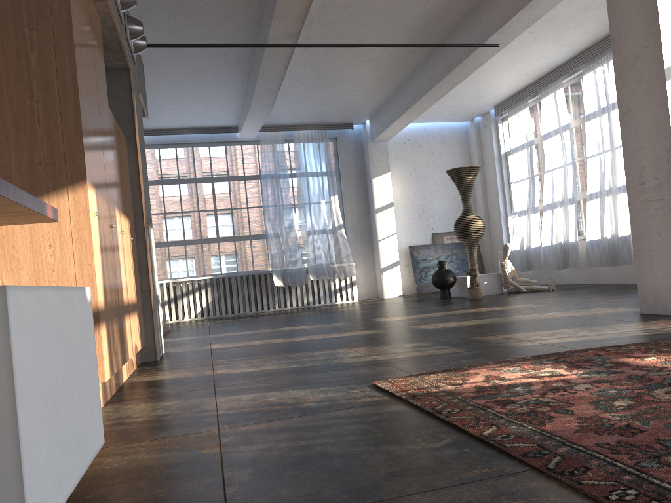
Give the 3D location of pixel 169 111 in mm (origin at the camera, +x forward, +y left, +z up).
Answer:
(10775, 3546, 2846)

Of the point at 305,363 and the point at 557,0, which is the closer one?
the point at 305,363

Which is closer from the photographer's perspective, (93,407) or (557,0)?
(93,407)

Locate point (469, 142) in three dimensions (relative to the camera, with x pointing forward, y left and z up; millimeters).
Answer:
(14016, -2637, 2942)

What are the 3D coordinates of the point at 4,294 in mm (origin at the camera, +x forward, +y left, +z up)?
(1180, 722, -61)

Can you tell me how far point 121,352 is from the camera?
3.82 metres

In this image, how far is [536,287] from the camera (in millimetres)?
9801

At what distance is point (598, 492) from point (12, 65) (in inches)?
133

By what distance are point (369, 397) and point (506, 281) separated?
7654 millimetres

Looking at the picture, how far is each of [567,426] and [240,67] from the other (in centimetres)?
827

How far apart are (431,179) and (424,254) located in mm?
1805

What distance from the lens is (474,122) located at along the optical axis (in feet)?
44.9

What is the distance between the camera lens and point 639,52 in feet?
16.2

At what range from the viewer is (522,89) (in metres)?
11.7

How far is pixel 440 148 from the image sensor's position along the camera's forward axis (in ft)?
45.4

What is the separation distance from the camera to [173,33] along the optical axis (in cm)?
755

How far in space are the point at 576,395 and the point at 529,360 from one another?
2.89ft

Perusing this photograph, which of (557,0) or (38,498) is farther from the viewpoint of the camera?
(557,0)

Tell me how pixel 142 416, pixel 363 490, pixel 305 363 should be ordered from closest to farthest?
pixel 363 490 → pixel 142 416 → pixel 305 363

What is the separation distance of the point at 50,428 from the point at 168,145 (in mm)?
11648

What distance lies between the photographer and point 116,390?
3.84 metres

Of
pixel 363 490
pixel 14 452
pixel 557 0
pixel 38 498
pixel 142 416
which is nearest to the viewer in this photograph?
pixel 14 452

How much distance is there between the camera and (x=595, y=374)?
2.76 metres
